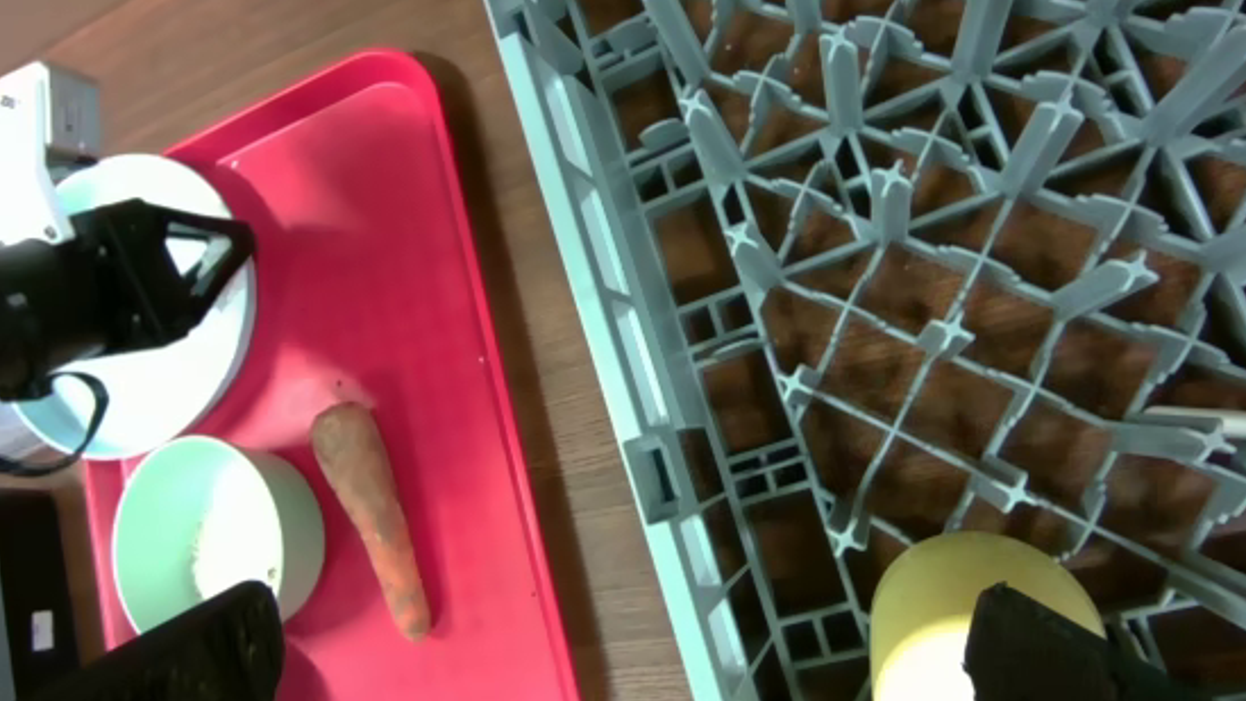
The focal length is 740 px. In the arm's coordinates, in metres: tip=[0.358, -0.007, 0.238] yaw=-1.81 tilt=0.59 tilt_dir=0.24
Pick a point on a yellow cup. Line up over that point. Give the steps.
Yellow cup: at (924, 652)
Spot straight below the gripper: (790, 477)
Error right in the image ≈ 0.046 m
Error up in the image ≈ -0.035 m
Image right, in the arm's axes = (cos(yaw), sin(yaw)) = (cos(-1.81), sin(-1.81)) = (-0.237, -0.972)
Image up, in the arm's axes = (-sin(yaw), cos(yaw)) = (0.972, -0.237)
Move = error right * image right + error up * image up = 0.046 * (-0.237, -0.972) + (-0.035) * (0.972, -0.237) = (-0.045, -0.036) m
Target = tip + move = (0.358, -0.007) + (-0.045, -0.036) = (0.313, -0.043) m
Distance to move = sqrt((-0.045)^2 + (-0.036)^2) = 0.058 m
Lined up before moving (within 0.02 m)? 0.058 >= 0.02, so no
